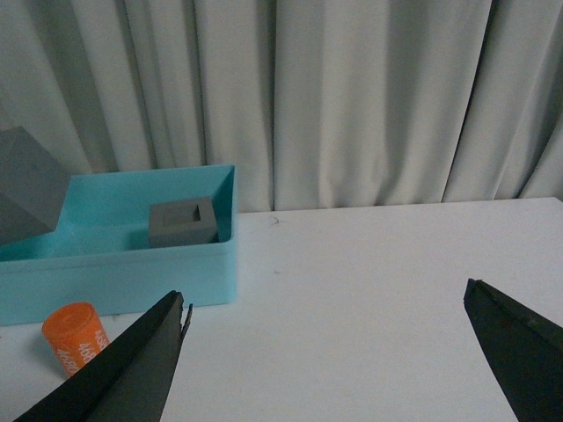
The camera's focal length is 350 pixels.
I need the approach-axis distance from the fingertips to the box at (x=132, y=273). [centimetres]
Approximately 24.0 centimetres
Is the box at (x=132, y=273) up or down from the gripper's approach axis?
Down
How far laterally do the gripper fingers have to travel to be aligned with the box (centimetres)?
Left by 18.3 centimetres
